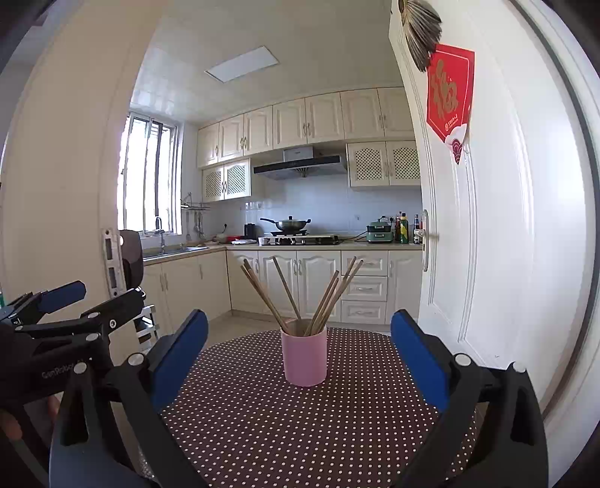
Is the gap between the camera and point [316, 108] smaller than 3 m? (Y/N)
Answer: Y
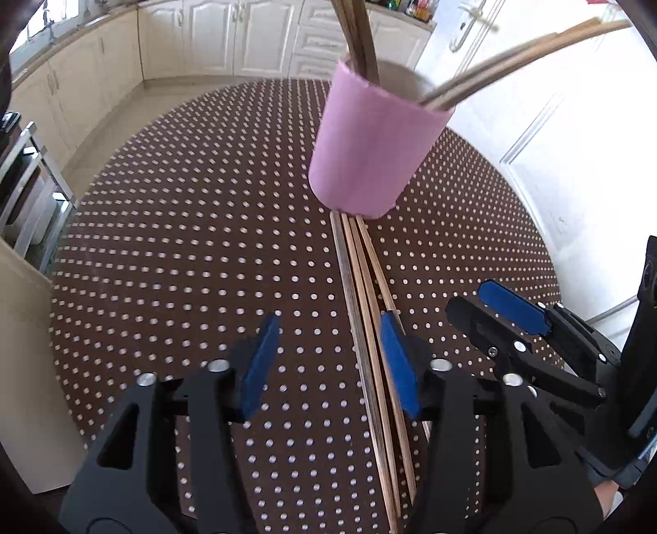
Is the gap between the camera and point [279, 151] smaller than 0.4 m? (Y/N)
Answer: Y
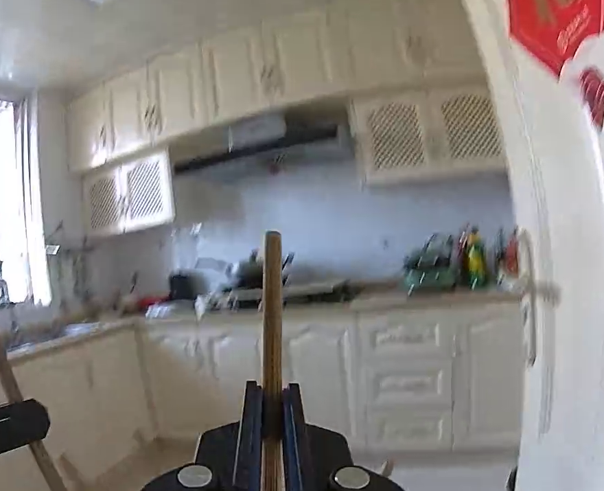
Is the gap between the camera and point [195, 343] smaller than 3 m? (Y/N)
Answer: Y
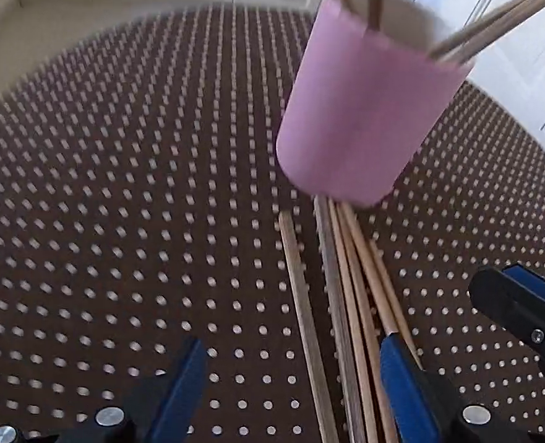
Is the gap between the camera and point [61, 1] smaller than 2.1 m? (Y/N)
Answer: Y
